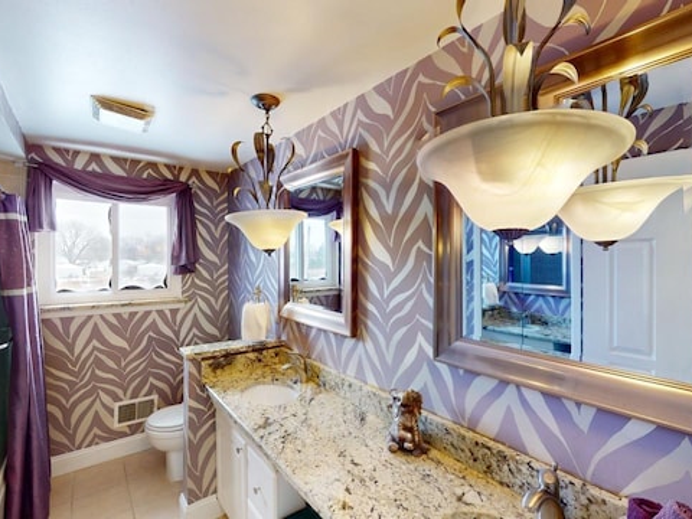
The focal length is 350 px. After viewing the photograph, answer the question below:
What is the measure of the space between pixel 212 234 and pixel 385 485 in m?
2.56

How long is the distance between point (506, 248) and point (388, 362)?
712mm

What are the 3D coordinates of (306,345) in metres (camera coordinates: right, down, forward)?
(-0.24, 0.52, 2.07)

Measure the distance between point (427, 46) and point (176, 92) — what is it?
3.83 ft

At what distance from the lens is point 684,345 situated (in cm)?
82

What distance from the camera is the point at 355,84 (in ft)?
5.21

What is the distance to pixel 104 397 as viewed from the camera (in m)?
2.58

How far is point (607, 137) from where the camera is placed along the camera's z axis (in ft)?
1.87

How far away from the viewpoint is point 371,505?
101 centimetres

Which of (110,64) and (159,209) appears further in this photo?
(159,209)

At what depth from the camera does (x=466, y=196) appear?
677mm

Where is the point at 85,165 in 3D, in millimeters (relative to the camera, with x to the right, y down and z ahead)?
(-1961, -708, 2529)

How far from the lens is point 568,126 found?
53 centimetres

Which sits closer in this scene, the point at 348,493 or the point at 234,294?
the point at 348,493

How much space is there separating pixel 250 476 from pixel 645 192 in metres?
1.79

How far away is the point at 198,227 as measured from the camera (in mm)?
2995

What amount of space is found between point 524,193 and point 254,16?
1.06 meters

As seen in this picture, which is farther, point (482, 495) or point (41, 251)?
point (41, 251)

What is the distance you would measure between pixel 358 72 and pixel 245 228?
848 mm

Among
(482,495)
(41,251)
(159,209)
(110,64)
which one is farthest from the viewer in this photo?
(159,209)

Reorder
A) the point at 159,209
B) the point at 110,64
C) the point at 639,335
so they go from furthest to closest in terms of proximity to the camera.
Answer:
the point at 159,209, the point at 110,64, the point at 639,335

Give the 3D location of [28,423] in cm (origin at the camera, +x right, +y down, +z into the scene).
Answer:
(-185, 95, 194)

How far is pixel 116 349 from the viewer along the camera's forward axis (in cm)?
262
